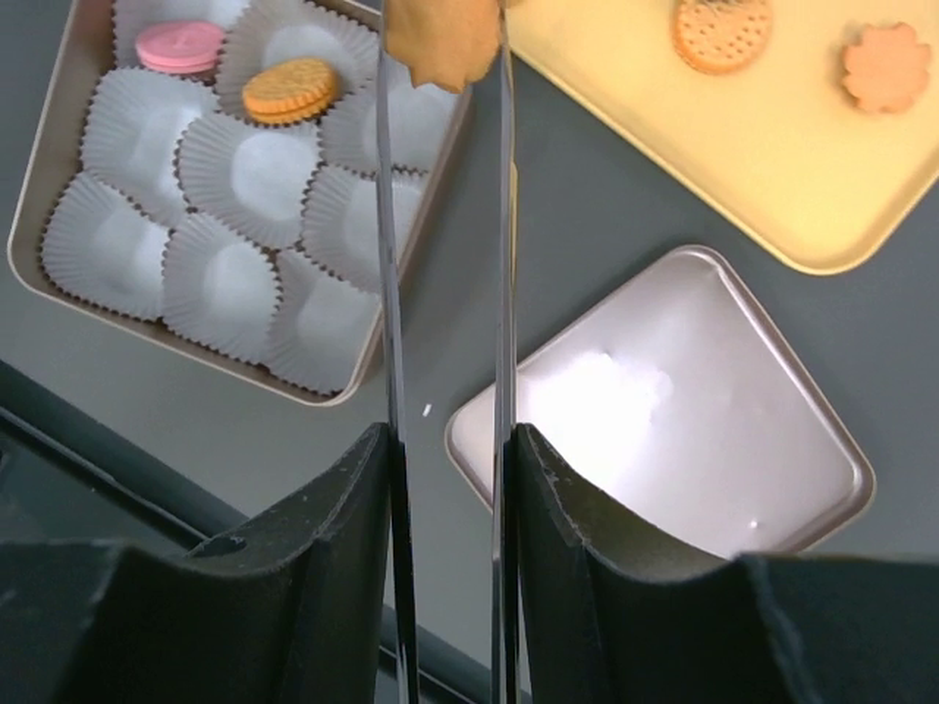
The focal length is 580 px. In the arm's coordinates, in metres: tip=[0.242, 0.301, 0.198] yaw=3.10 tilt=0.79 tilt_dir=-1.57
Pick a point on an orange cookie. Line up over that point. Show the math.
Orange cookie: at (722, 35)
Spot straight below the gripper: (473, 366)
Error right in the picture: about 0.127 m
Error up in the picture: about 0.173 m
Picture right, in the arm's axes = (cos(yaw), sin(yaw)) = (cos(3.10), sin(3.10)) = (-0.999, 0.042)
Picture up, in the arm's axes = (-sin(yaw), cos(yaw)) = (-0.042, -0.999)
Move = error right * picture right + error up * picture up = 0.127 * (-0.999, 0.042) + 0.173 * (-0.042, -0.999) = (-0.134, -0.167) m
Goal = tip + move = (0.242, 0.301) + (-0.134, -0.167) = (0.108, 0.134) m
Distance to move = sqrt((-0.134)^2 + (-0.167)^2) = 0.214 m
Lined up before moving (within 0.02 m)? 0.214 >= 0.02, so no
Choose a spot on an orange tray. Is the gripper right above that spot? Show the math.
Orange tray: at (816, 176)
Spot straight below the gripper: (473, 366)
Error right in the picture: about 0.185 m
Error up in the picture: about 0.106 m
Picture right, in the arm's axes = (cos(yaw), sin(yaw)) = (cos(3.10), sin(3.10)) = (-0.999, 0.042)
Picture up, in the arm's axes = (-sin(yaw), cos(yaw)) = (-0.042, -0.999)
Move = error right * picture right + error up * picture up = 0.185 * (-0.999, 0.042) + 0.106 * (-0.042, -0.999) = (-0.189, -0.098) m
Goal = tip + move = (0.242, 0.301) + (-0.189, -0.098) = (0.053, 0.203) m
Distance to move = sqrt((-0.189)^2 + (-0.098)^2) = 0.213 m
Lined up (within 0.02 m)? 0.213 >= 0.02, so no
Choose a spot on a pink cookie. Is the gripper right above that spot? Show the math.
Pink cookie: at (170, 47)
Spot straight below the gripper: (473, 366)
Error right in the picture: about -0.153 m
Error up in the picture: about 0.164 m
Picture right, in the arm's axes = (cos(yaw), sin(yaw)) = (cos(3.10), sin(3.10)) = (-0.999, 0.042)
Picture up, in the arm's axes = (-sin(yaw), cos(yaw)) = (-0.042, -0.999)
Move = error right * picture right + error up * picture up = -0.153 * (-0.999, 0.042) + 0.164 * (-0.042, -0.999) = (0.146, -0.170) m
Goal = tip + move = (0.242, 0.301) + (0.146, -0.170) = (0.388, 0.131) m
Distance to move = sqrt(0.146^2 + (-0.170)^2) = 0.224 m
Lined up (within 0.02 m)? 0.224 >= 0.02, so no
